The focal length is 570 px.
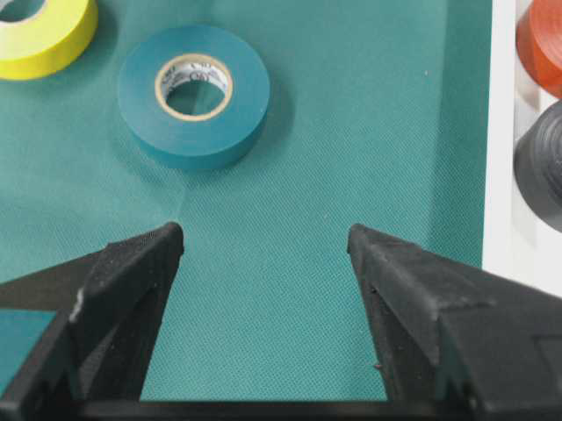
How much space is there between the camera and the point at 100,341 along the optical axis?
9.9cm

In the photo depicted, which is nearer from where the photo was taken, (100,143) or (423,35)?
(100,143)

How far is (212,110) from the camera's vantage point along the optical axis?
288 millimetres

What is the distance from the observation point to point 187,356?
9.74 inches

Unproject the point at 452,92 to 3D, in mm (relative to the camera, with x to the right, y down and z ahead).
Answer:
(91, -66, 298)

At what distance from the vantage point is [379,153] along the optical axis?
0.934 feet

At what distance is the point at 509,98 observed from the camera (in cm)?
24.9

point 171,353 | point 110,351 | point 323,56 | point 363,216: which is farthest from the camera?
point 323,56

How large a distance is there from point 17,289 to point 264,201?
0.18 metres

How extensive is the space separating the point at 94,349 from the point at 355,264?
75 millimetres

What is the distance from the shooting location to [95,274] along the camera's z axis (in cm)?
10.6

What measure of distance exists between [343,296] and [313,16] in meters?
0.15

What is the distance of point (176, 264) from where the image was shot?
0.491 feet

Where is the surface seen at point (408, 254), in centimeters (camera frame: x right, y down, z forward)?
(2.8, 0.8, 12.1)

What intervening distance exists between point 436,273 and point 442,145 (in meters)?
0.19

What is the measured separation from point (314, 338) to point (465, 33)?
0.608 feet

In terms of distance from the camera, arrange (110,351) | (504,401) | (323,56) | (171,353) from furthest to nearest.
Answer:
(323,56)
(171,353)
(110,351)
(504,401)

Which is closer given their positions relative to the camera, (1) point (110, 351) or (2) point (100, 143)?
(1) point (110, 351)

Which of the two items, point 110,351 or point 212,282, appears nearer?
point 110,351

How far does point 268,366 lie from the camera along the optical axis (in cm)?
24.8

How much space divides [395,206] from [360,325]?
0.06 meters

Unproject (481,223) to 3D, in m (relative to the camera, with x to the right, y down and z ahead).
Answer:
(0.098, 0.002, 0.274)

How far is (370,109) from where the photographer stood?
293 mm
